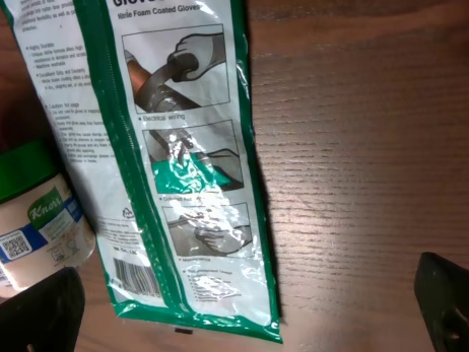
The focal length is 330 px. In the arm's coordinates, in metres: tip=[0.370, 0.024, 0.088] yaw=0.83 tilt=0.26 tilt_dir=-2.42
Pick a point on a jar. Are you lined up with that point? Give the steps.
Jar: at (3, 199)
Going straight down, the gripper lands at: (287, 162)
Error right in the picture: about -0.149 m
Error up in the picture: about -0.019 m
Picture right, in the arm's axes = (cos(yaw), sin(yaw)) = (cos(0.83), sin(0.83)) = (0.675, 0.738)
Picture up, in the arm's axes = (-sin(yaw), cos(yaw)) = (-0.738, 0.675)
Move = error right * picture right + error up * picture up = -0.149 * (0.675, 0.738) + (-0.019) * (-0.738, 0.675) = (-0.087, -0.123) m
Target = tip + move = (0.370, 0.024) + (-0.087, -0.123) = (0.283, -0.099) m
Distance to move = sqrt((-0.087)^2 + (-0.123)^2) = 0.151 m
Lined up (within 0.02 m)? 0.151 >= 0.02, so no
